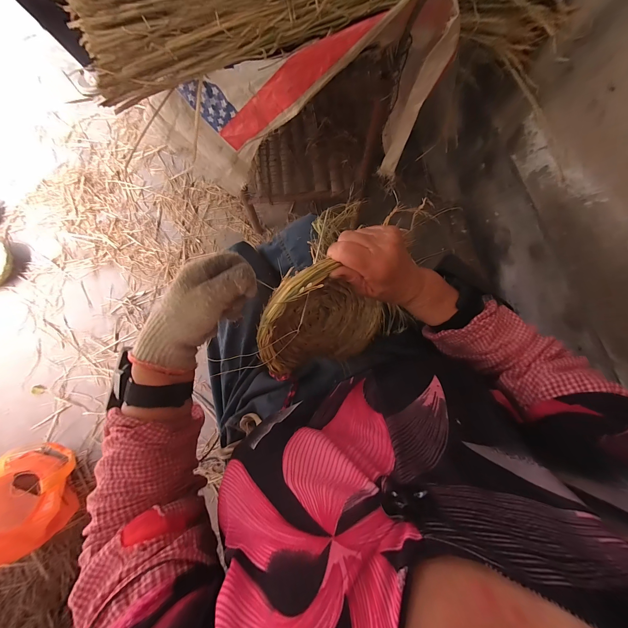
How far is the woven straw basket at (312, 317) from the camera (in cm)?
35.6
